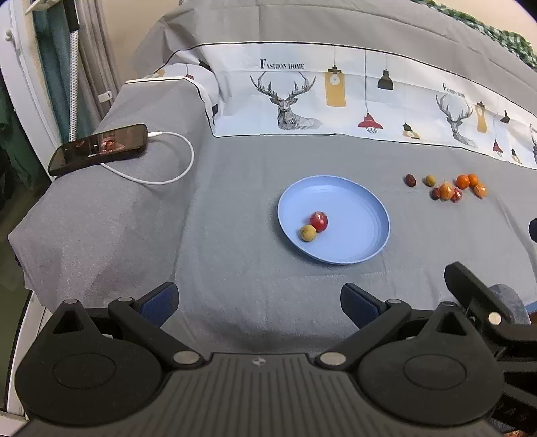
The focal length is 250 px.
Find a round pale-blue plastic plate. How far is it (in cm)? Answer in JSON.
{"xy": [356, 249], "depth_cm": 38.3}
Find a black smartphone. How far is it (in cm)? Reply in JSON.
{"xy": [99, 148], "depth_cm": 29.3}
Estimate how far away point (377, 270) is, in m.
0.361
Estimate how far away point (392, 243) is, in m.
0.392
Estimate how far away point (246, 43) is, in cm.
56.7
